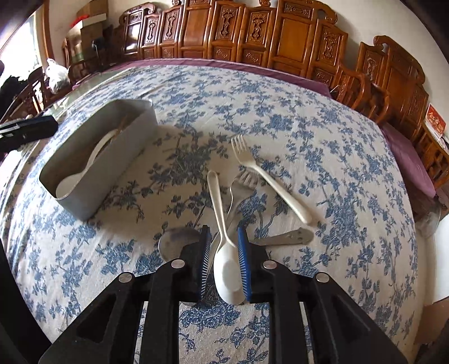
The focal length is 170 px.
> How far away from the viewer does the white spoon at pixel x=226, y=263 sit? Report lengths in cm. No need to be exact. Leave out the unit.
14
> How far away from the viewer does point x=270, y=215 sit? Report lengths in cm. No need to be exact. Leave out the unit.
19
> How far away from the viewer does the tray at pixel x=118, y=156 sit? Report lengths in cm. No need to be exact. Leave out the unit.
19
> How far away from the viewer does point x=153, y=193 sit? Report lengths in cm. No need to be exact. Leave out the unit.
20
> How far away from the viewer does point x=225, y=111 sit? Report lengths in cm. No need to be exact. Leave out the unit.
32
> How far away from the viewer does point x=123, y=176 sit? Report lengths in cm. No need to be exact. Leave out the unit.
22
